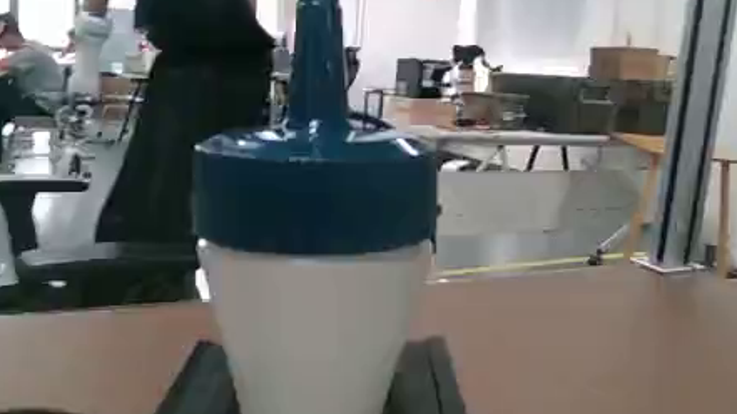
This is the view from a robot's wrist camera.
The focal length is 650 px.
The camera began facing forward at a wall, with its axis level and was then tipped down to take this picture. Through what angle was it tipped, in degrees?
14

